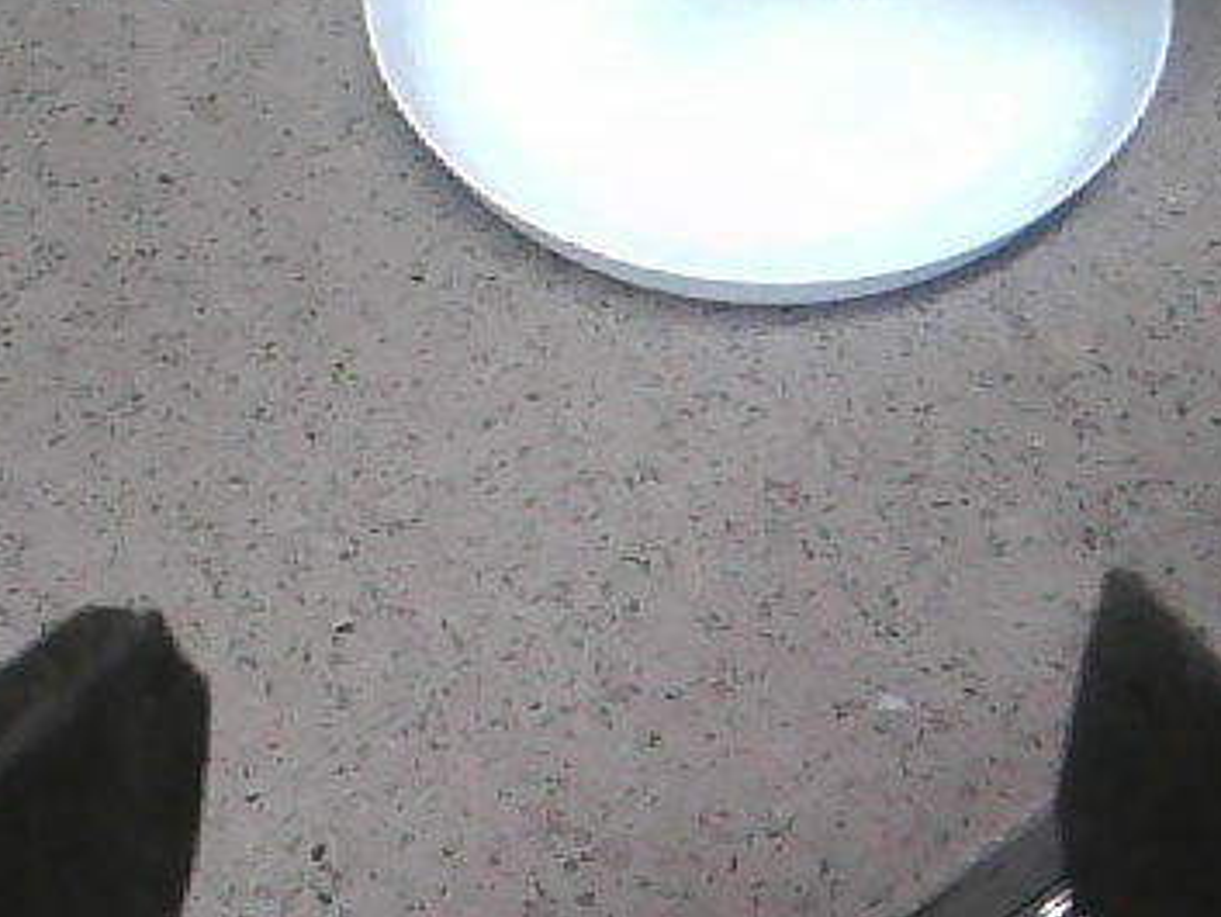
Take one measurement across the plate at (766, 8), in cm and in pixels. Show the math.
True size ≈ 18.0 cm
Edges: (368, 8), (1170, 8)
Size in the image = 1170 - 368 = 802 px
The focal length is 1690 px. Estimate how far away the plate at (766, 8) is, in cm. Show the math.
Distance from the camera = focal length * true size / size in the image = 1690 * 18.0 / 802 = 37.9 cm
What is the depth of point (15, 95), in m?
0.394
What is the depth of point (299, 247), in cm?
36.8
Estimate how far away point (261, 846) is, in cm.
29.4
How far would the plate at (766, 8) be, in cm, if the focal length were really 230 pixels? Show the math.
Distance from the camera = focal length * true size / size in the image = 230 * 18.0 / 802 = 5.2 cm
